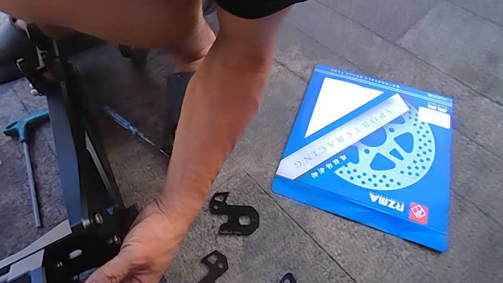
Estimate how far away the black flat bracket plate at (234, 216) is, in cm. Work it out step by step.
Endpoints: (211, 213), (258, 213)
Actual span: about 6.7 cm
Span in pixels = 258 - 211 = 47 px
Focal length: about 280 px
Distance = focal length * actual span / span in pixels = 280 * 6.7 / 47 = 39.9 cm
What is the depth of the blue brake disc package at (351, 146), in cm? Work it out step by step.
Endpoints: (292, 126), (450, 181)
Actual span: about 26.9 cm
Span in pixels = sqrt((450 - 292)^2 + (181 - 126)^2) = 167 px
Distance = focal length * actual span / span in pixels = 280 * 26.9 / 167 = 45.1 cm
